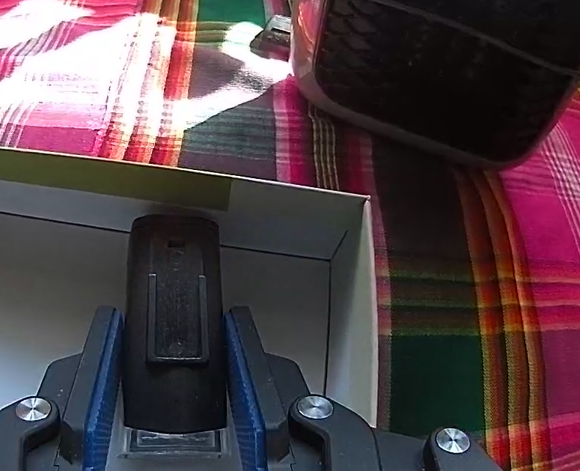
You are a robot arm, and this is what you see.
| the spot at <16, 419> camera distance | 0.07 meters. |
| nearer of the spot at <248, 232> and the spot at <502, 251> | The spot at <248, 232>. |
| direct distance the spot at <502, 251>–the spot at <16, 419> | 0.17 meters. |
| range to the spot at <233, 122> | 0.18 meters. |
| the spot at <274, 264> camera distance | 0.15 meters. |
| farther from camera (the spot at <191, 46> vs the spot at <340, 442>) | The spot at <191, 46>. |
